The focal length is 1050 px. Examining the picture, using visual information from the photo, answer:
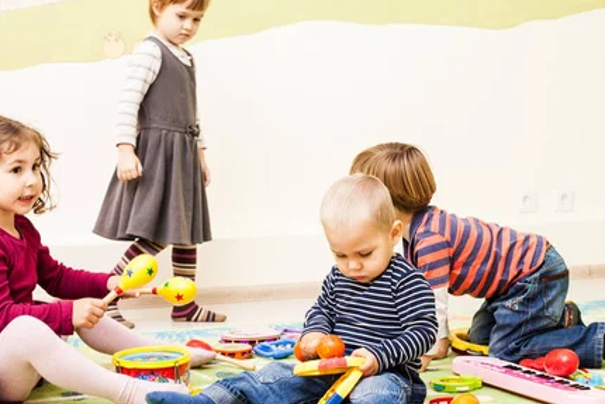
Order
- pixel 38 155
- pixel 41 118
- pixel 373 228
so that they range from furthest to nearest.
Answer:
pixel 41 118, pixel 38 155, pixel 373 228

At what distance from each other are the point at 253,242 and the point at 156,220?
1.91 feet

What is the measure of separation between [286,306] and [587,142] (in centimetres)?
143

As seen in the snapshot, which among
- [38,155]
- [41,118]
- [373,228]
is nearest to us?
[373,228]

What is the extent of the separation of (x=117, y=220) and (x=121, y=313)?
0.38 m

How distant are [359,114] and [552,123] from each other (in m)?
0.79

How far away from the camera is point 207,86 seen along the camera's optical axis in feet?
11.1

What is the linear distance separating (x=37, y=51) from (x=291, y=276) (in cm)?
108

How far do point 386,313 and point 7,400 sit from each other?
2.44 feet

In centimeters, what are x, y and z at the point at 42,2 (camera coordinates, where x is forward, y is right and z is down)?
(319, -78, -60)

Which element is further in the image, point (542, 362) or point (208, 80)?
point (208, 80)

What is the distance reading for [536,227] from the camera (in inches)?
150

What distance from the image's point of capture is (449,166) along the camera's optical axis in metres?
3.74

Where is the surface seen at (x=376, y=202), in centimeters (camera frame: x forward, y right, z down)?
(177, 13, 0)

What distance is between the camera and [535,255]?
2.32 metres

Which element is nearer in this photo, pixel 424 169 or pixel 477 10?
pixel 424 169

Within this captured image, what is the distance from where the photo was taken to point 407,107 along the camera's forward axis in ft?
12.1

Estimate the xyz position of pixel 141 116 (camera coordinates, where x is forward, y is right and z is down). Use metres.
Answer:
(2.97, -0.45, -0.24)

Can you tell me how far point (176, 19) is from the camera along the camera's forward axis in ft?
9.61

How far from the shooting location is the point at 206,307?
10.8 feet

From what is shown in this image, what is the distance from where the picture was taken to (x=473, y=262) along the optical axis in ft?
7.50

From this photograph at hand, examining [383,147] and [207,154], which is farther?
[207,154]

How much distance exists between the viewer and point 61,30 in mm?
3216
